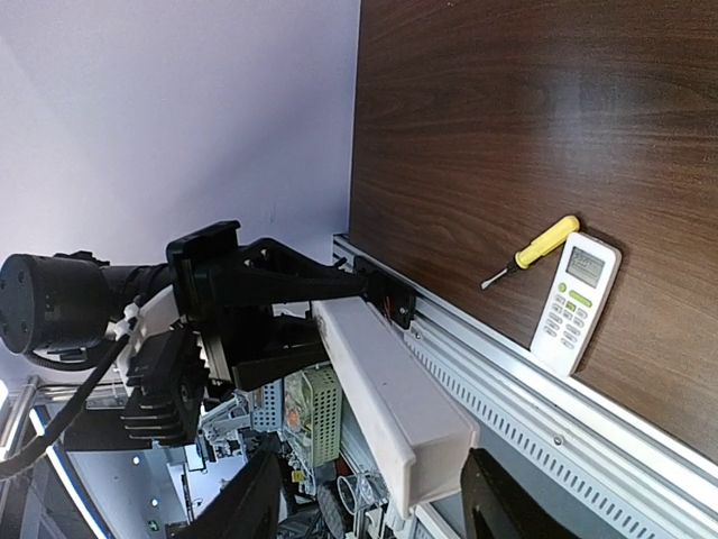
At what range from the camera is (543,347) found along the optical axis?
351 mm

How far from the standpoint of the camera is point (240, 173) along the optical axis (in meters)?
0.688

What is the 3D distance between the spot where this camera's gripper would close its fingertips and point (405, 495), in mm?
16

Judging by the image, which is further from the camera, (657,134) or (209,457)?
(209,457)

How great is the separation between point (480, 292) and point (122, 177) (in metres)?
0.632

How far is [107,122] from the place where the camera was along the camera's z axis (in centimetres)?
54.7

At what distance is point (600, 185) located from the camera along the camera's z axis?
0.962 ft

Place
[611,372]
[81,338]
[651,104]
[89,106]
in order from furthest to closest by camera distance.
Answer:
[89,106], [611,372], [651,104], [81,338]

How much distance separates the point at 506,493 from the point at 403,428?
3.8cm

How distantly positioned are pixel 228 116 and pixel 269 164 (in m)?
0.126

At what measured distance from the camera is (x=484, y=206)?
434 mm

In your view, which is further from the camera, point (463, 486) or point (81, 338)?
point (81, 338)

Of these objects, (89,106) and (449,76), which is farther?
(89,106)

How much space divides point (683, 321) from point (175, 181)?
75.9 centimetres

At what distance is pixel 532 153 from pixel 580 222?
0.300 ft

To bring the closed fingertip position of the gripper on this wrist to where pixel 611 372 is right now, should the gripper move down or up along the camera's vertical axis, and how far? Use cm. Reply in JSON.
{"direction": "down", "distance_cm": 4.4}

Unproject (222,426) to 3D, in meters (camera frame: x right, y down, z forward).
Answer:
(-0.550, 0.618, 1.324)

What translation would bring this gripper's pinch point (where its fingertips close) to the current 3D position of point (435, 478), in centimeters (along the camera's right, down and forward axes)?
(1.9, 0.8, 0.7)

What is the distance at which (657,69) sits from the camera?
0.219 m

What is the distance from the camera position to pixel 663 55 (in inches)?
8.27

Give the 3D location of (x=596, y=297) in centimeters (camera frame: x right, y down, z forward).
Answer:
(20.5, 2.7, 29.4)

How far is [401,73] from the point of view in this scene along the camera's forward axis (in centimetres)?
54.9

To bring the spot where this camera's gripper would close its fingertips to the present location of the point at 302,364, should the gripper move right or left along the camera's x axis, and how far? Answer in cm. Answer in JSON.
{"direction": "left", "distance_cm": 3.6}

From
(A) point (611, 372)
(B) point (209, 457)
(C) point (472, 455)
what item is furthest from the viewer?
(B) point (209, 457)

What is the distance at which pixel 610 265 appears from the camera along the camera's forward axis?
279 mm

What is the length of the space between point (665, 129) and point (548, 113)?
5.05 inches

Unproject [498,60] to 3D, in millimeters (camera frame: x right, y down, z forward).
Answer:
(154, -236, 374)
